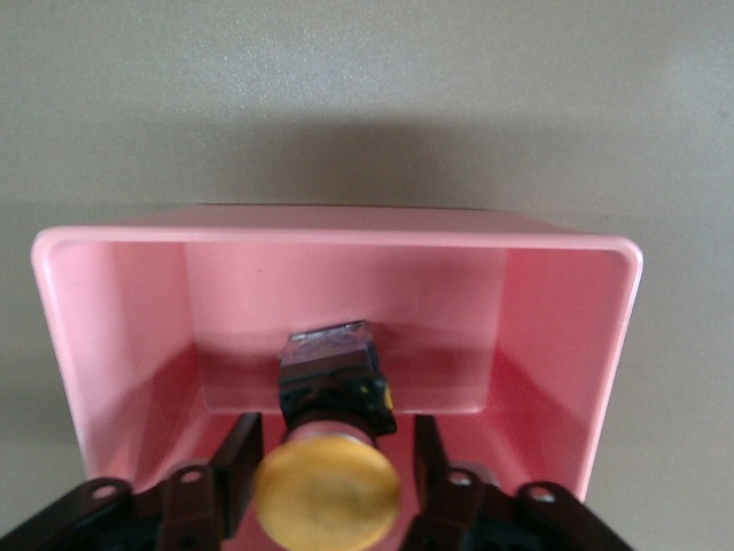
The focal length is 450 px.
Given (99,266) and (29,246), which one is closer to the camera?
(99,266)

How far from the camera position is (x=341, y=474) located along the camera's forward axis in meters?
0.115

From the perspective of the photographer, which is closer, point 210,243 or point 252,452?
point 252,452

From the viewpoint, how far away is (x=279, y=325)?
189mm

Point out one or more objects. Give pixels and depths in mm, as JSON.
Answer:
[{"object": "pink bin", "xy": [116, 333], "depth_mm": 128}, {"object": "yellow button", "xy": [327, 495], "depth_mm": 115}]

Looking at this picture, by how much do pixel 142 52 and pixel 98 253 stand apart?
82 mm

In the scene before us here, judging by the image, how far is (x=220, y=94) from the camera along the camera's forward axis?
0.160 m

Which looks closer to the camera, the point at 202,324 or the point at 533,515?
the point at 533,515

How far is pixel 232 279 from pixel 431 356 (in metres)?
0.092

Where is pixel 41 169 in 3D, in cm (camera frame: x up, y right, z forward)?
(4.1, -12.3, 16.5)

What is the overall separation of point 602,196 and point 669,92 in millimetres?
44

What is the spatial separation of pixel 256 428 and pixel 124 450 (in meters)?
0.039

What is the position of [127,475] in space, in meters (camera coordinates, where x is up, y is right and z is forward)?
(-0.062, -0.075, 0.136)

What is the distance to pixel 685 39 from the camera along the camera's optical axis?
162mm

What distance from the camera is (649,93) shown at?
167 mm

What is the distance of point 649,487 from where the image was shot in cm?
22.9

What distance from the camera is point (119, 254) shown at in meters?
0.128

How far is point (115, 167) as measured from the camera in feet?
0.545
